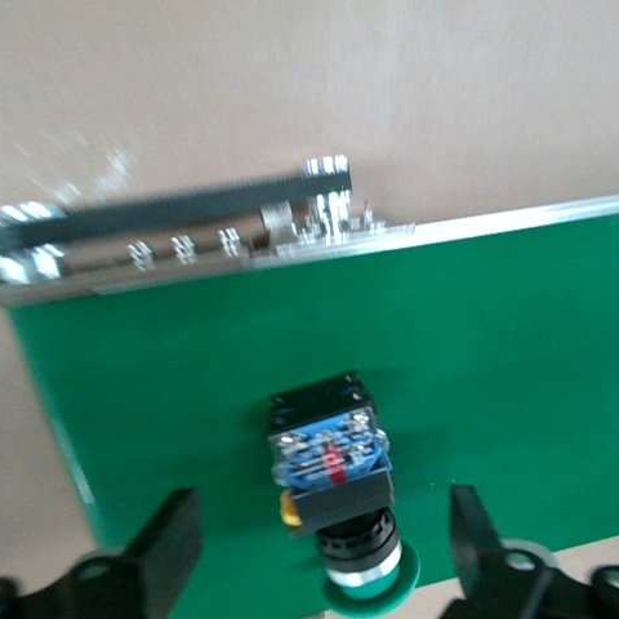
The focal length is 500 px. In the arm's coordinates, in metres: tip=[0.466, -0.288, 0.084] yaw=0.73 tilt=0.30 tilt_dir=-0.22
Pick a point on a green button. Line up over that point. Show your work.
Green button: pixel (334, 472)
Spot straight below the gripper: (325, 500)
Offset right in the picture ≈ 0.004 m
Offset up in the picture ≈ 0.009 m
Picture right, in the arm's axes = (cos(yaw), sin(yaw)) = (cos(0.73), sin(0.73)) = (0.745, 0.667)
Picture up, in the arm's axes = (-sin(yaw), cos(yaw)) = (-0.667, 0.745)
Move = offset right * picture right + offset up * picture up = 0.004 * (0.745, 0.667) + 0.009 * (-0.667, 0.745) = (-0.003, 0.009) m
Goal = tip + move = (0.466, -0.288) + (-0.003, 0.009) = (0.463, -0.279) m
Distance to move = sqrt((-0.003)^2 + 0.009^2) = 0.009 m
Lined up already (within 0.02 m)? 0.009 < 0.02, so yes
